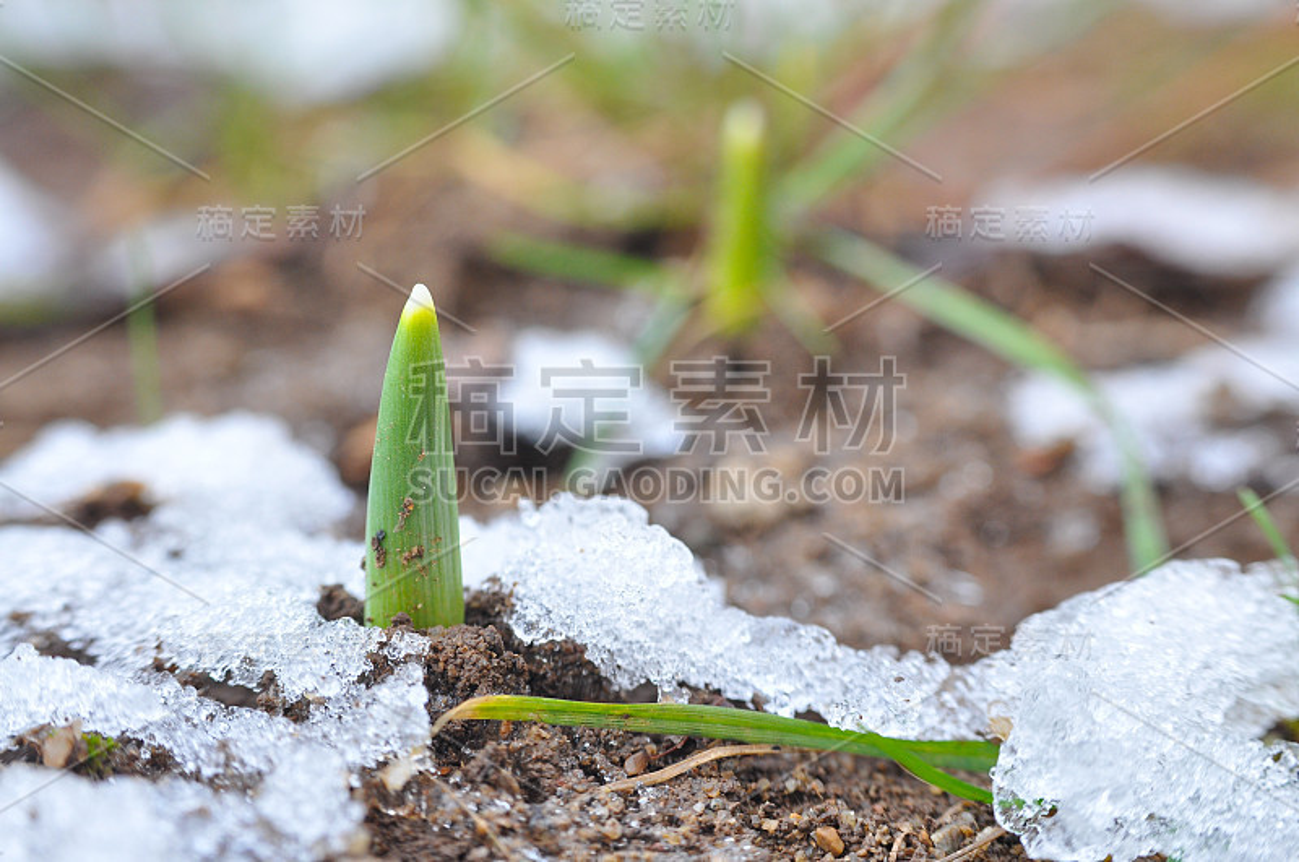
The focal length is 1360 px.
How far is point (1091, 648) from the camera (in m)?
0.20
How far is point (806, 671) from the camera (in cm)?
19.7
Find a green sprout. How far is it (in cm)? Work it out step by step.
Position in the image: (746, 729)
Opposite edges: (444, 715), (994, 763)
Apparent span = √((994 − 444)² + (763 − 715)²) = 552 px
Physical span ≈ 7.5 cm
Distance = focal length × physical span ÷ apparent span = 1360 × 7.5 ÷ 552 = 18.5 cm
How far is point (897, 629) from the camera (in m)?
0.24
